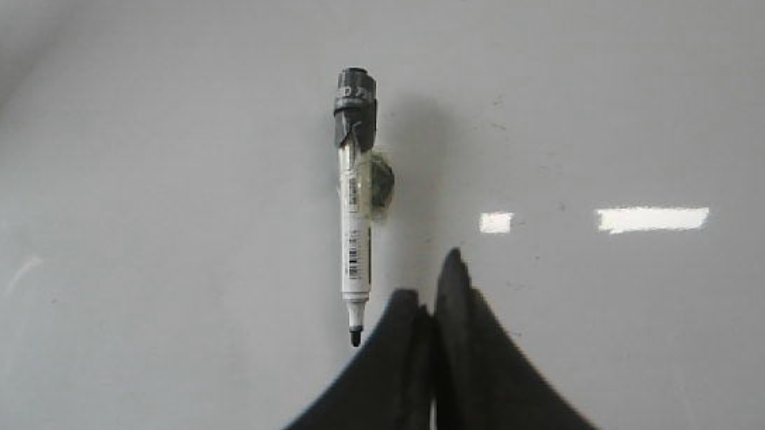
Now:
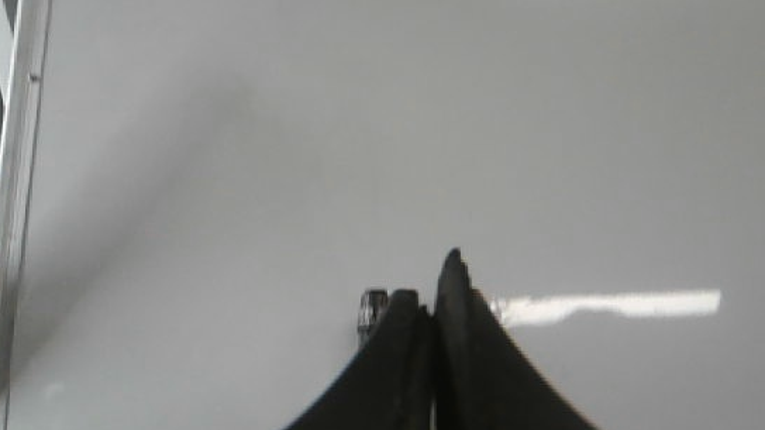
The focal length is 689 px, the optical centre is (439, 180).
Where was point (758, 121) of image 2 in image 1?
out of view
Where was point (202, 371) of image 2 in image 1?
[161, 156]
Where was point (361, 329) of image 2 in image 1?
[338, 114]
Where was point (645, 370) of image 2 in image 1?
[650, 164]
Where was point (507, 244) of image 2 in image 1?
[504, 29]
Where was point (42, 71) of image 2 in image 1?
out of view
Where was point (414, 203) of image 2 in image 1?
out of view
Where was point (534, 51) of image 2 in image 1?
out of view
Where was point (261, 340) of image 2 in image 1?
[227, 125]
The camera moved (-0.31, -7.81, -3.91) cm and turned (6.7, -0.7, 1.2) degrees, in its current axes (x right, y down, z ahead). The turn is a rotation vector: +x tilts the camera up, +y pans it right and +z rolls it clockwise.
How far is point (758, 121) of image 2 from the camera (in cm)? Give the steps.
Same point in image 1: out of view, so can't triangulate
Depth by eye ≈ 44.3 cm
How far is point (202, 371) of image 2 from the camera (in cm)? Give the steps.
Same point in image 1: (161, 156)
Lens distortion: small
With the camera's turn undone = (161, 156) rotated by (-6.7, 0.7, -1.2) degrees = (170, 242)
Disparity in y = 242 − 371 = -129 px
Pixels from centre = 242 − 180 = 62 px
Depth = (focal length × move down − pixels from centre × move ahead) ÷ disparity = (689 × (-7.81) − 62 × (-3.91)) ÷ (-129) = (-5381.09 − (-242.42)) ÷ (-129) = -5138.67 ÷ (-129) = 39.8 cm
